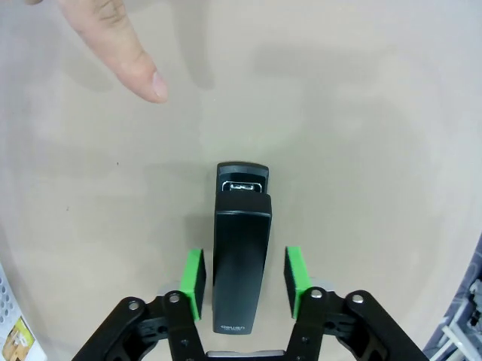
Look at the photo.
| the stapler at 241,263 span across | 3 cm. |
